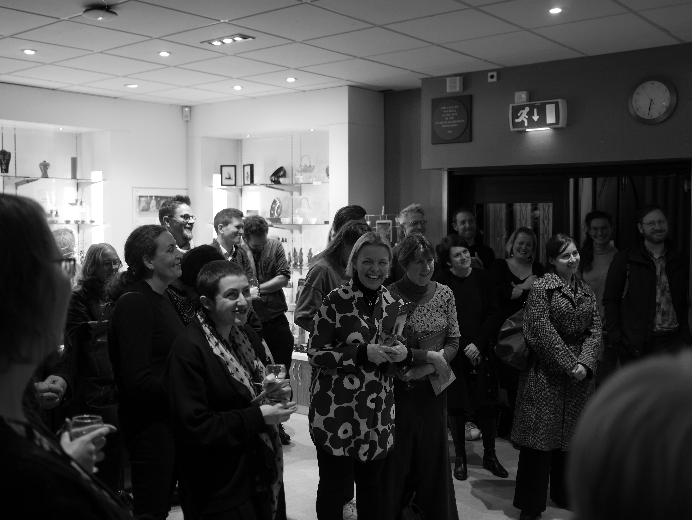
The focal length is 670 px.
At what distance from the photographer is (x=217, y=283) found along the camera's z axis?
239 cm

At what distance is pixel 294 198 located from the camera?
8.15 m

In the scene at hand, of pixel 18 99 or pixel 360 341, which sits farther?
pixel 18 99

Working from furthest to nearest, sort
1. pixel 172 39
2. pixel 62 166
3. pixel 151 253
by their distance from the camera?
1. pixel 62 166
2. pixel 172 39
3. pixel 151 253

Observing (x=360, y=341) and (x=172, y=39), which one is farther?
(x=172, y=39)

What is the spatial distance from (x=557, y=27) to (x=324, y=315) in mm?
2888

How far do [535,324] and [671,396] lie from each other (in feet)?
10.8

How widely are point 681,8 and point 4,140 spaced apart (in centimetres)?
686

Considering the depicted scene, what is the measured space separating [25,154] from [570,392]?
22.1ft

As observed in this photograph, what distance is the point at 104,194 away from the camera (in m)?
7.96

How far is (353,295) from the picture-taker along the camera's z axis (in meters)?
3.08

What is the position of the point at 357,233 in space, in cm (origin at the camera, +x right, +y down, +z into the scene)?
(6, -14, 369)

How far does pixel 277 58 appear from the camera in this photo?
569 cm

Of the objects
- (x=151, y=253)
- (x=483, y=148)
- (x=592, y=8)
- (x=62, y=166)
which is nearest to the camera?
(x=151, y=253)

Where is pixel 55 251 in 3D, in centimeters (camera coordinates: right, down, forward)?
(-44, -1, 103)

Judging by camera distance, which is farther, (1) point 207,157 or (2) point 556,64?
(1) point 207,157

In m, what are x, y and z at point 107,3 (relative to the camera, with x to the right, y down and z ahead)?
(-1.47, -1.58, 4.15)

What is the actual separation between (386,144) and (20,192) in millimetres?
4314

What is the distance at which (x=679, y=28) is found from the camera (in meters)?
4.66

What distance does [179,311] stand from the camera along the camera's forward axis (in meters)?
2.97

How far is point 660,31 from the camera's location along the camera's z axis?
15.5ft

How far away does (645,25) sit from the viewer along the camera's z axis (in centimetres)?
459

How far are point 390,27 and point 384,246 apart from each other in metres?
2.22
